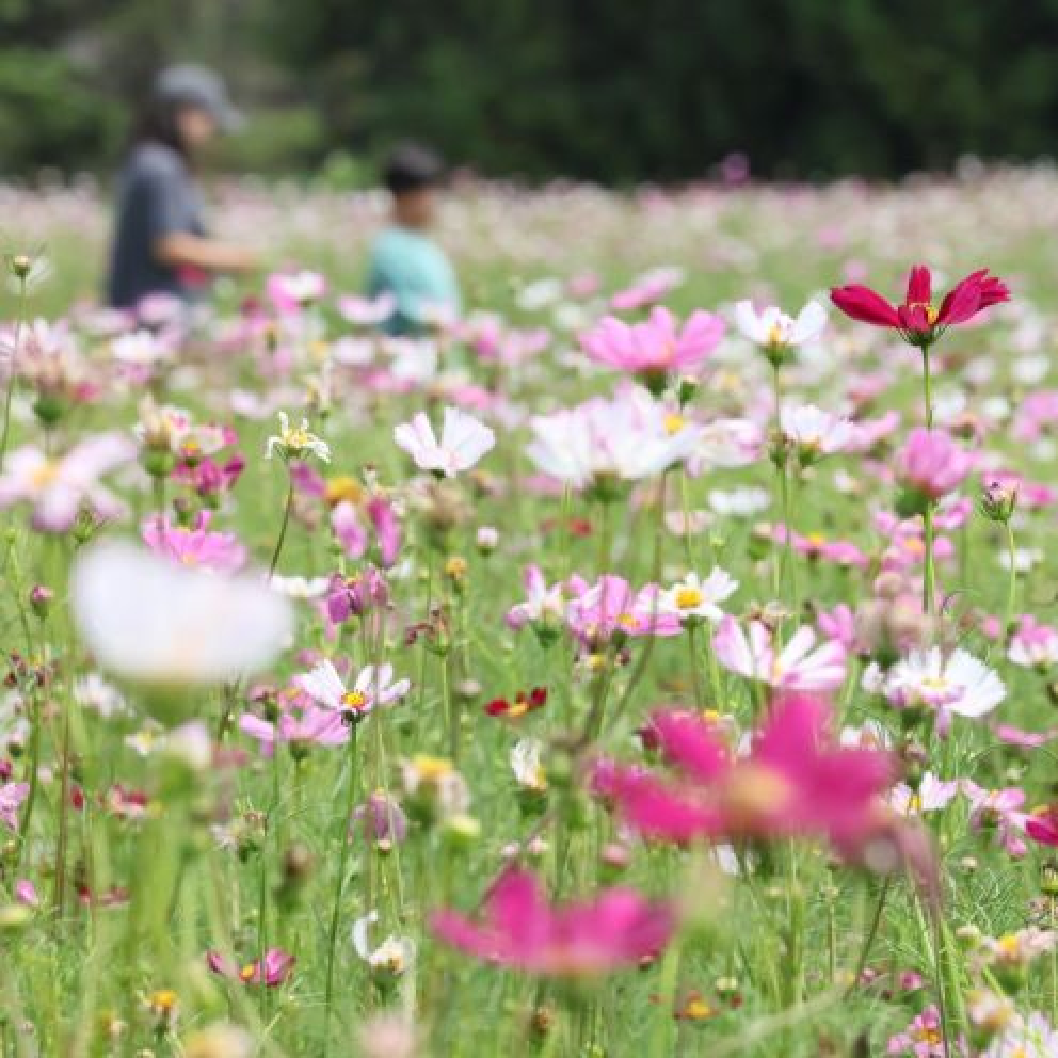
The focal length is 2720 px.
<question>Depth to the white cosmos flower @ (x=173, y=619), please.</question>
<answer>I'd say 0.769 meters.</answer>
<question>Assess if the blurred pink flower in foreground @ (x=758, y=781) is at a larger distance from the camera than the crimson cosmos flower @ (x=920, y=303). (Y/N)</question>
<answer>N</answer>
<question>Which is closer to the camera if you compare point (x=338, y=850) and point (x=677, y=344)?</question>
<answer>Closer: point (x=677, y=344)</answer>
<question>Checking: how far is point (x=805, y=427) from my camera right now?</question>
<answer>The depth is 1.244 meters.</answer>
